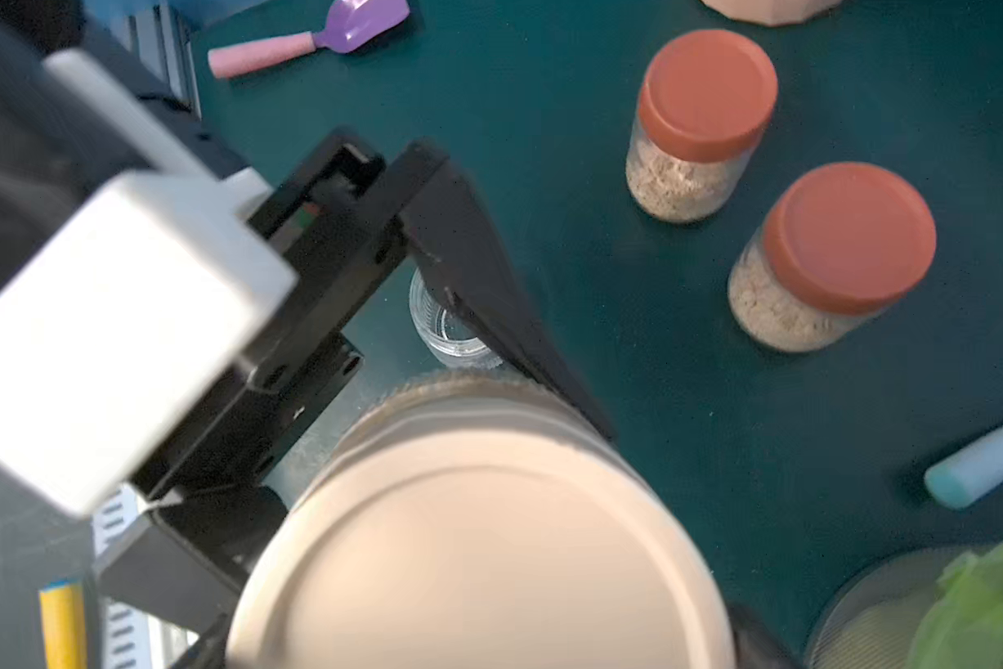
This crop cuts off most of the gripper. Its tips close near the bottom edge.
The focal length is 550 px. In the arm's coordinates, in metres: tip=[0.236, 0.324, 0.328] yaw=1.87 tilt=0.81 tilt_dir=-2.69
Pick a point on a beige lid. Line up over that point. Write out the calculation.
Beige lid: at (475, 662)
Where the gripper would land: (467, 646)
Error right in the picture ≈ 0.003 m
Error up in the picture ≈ 0.000 m
Picture right, in the arm's axes = (cos(yaw), sin(yaw)) = (cos(1.87), sin(1.87)) = (-0.295, 0.956)
Picture up, in the arm's axes = (-sin(yaw), cos(yaw)) = (-0.956, -0.295)
Move = error right × picture right + error up × picture up = 0.003 × (-0.295, 0.956) + 0.000 × (-0.956, -0.295) = (-0.001, 0.003) m
Target = tip + move = (0.236, 0.324) + (-0.001, 0.003) = (0.235, 0.327) m
Length of the move = √((-0.001)² + 0.003²) = 0.003 m
Lined up already (within 0.02 m)? 0.003 < 0.02, so yes
